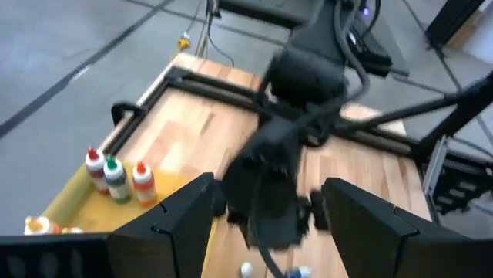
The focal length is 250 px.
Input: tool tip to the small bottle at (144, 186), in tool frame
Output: Left 187 mm, down 159 mm and forward 270 mm
